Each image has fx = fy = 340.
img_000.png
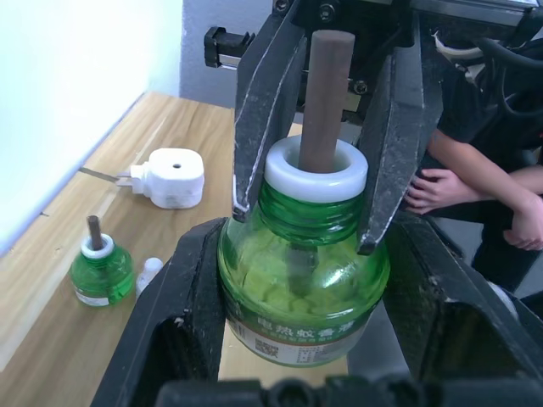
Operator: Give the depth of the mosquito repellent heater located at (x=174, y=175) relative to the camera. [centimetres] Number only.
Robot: 31.0
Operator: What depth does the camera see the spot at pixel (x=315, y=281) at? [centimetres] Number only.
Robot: 7.1
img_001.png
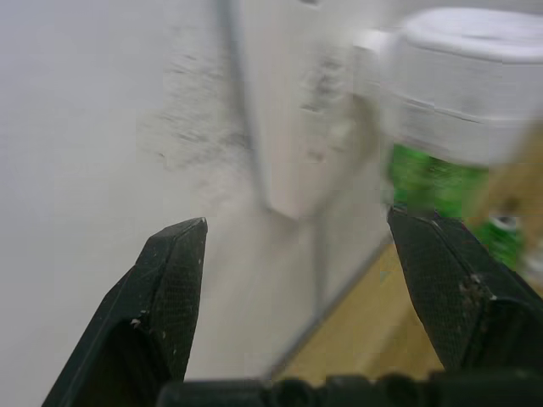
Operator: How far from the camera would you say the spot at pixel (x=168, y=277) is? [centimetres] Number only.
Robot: 7.0
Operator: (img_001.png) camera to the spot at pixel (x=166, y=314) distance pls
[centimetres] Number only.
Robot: 6.7
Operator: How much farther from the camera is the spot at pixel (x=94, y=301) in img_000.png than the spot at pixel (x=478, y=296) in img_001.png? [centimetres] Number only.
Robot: 18.2
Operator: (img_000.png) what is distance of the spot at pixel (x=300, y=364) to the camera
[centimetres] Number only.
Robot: 7.9
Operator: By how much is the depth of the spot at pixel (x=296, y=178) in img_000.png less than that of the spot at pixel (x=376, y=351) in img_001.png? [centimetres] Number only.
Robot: 16.9
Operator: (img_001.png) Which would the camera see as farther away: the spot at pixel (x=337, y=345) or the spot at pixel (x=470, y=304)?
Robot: spot at pixel (x=337, y=345)
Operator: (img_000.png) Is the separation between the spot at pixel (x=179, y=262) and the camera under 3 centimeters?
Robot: no
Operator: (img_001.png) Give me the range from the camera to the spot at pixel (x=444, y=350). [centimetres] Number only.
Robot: 7.1
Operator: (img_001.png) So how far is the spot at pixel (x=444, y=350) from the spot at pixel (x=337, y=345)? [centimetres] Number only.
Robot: 18.6
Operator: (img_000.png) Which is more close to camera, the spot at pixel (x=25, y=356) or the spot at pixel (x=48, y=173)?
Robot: spot at pixel (x=25, y=356)
